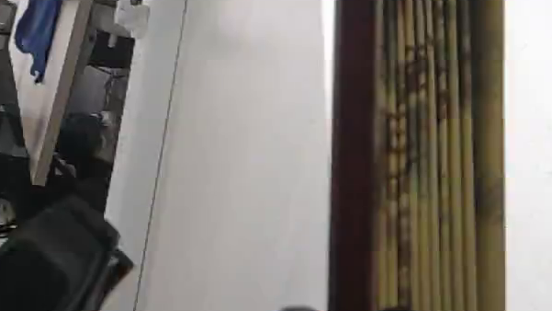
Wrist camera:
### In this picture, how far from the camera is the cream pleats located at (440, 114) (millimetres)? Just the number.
149

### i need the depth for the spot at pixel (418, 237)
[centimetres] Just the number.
14.7

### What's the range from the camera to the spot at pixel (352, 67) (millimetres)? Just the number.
112

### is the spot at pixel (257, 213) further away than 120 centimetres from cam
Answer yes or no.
No.

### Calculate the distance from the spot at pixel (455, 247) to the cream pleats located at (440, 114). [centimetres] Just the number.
2.5

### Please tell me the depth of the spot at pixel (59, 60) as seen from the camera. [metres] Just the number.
1.820

